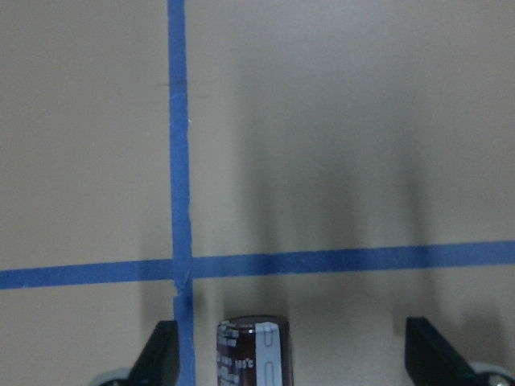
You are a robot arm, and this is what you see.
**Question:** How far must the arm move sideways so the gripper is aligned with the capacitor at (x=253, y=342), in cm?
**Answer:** 1.5 cm to the left

